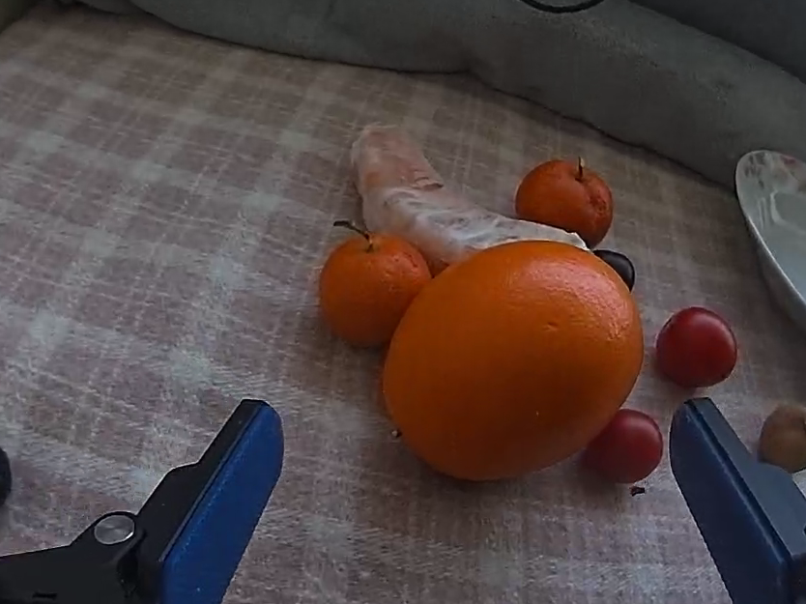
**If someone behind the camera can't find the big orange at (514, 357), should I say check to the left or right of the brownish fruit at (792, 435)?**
Left.

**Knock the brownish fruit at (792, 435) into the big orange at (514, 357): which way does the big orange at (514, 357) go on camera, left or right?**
Left.

